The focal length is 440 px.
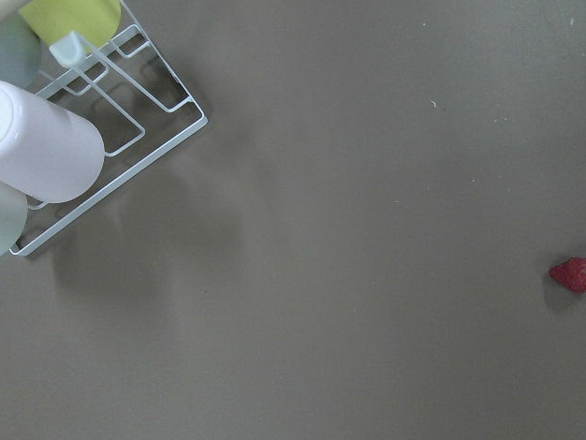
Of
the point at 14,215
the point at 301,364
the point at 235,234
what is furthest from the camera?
the point at 235,234

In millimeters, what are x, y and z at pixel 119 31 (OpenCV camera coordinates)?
(-183, -199, 460)

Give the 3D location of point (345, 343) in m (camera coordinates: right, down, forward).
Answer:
(0.048, 0.111, 0.392)

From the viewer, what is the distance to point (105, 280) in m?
0.419

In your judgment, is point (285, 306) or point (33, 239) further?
point (33, 239)

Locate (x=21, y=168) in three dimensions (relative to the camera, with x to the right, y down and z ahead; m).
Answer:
(-0.184, -0.034, 0.294)

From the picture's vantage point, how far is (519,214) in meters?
0.402

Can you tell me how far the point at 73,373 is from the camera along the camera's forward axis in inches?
15.93

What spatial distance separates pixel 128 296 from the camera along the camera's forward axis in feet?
1.359

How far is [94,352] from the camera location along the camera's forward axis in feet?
1.334

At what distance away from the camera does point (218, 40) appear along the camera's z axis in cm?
45.7

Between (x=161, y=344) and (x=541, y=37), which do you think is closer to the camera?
(x=161, y=344)

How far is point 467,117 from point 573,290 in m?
0.183

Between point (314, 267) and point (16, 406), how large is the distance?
1.005 ft

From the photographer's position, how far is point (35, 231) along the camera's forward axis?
43.2 cm

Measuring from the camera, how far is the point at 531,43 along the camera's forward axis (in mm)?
433

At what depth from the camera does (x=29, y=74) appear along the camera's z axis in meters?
0.368

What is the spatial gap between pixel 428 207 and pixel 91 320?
336 millimetres

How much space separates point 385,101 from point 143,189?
0.255m

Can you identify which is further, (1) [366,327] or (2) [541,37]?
(2) [541,37]

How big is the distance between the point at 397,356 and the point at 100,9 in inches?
15.19

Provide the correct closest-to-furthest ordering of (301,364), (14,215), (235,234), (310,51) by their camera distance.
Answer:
1. (14,215)
2. (301,364)
3. (235,234)
4. (310,51)

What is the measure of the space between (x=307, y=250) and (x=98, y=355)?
0.715 ft
